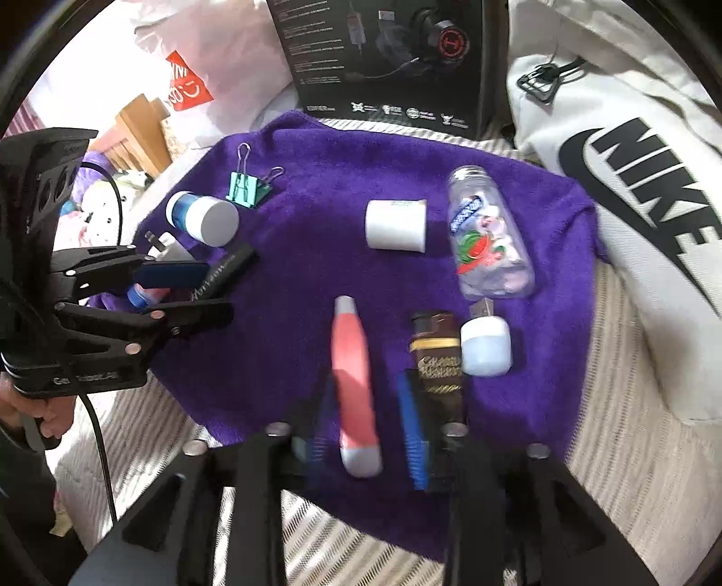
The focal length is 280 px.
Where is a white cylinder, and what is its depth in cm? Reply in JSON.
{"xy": [396, 225], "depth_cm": 14.1}
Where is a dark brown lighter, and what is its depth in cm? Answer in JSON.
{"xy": [437, 360], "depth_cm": 12.0}
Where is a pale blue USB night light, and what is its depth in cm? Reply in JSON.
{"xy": [485, 347], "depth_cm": 10.8}
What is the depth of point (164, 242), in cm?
17.1
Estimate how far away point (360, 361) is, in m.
0.124
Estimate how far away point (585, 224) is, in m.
0.114
